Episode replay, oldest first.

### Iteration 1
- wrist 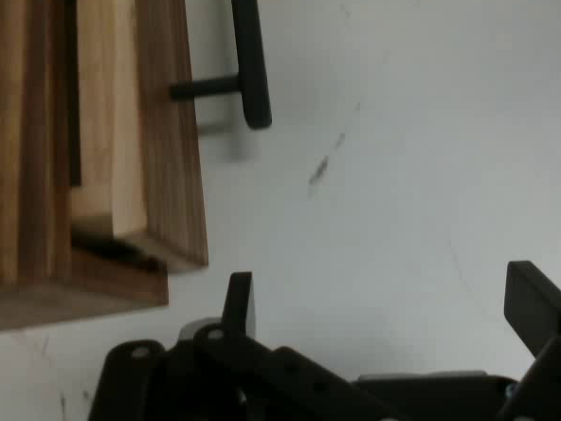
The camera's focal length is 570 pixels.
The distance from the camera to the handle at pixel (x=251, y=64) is 314 millimeters.
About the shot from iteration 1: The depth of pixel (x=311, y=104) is 378 millimeters.
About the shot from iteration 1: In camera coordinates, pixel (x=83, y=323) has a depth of 355 millimeters.

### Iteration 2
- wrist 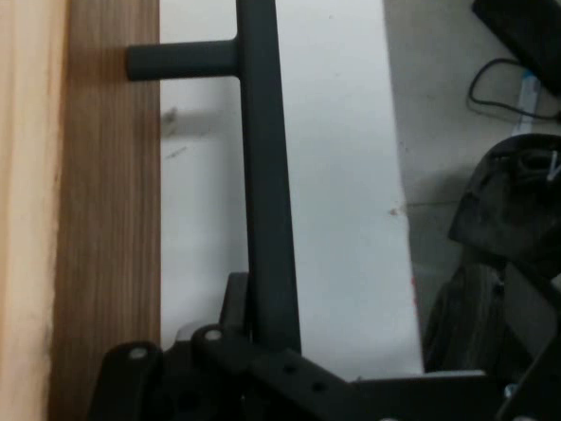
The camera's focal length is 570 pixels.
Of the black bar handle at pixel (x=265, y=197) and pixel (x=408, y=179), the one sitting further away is pixel (x=408, y=179).
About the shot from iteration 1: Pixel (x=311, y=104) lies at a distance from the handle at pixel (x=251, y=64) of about 74 millimeters.

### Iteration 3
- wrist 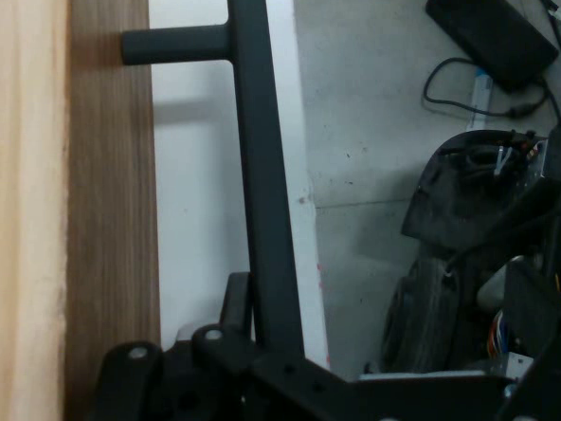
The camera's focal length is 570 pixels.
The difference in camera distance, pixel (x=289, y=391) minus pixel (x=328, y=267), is -690 millimeters.
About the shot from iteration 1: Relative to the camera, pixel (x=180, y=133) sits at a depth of 331 millimeters.
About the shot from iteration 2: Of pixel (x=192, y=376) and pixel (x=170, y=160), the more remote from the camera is pixel (x=170, y=160).
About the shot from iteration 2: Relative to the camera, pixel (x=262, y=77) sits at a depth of 190 millimeters.
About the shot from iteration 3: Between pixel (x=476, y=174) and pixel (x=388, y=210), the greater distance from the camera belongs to pixel (x=388, y=210).
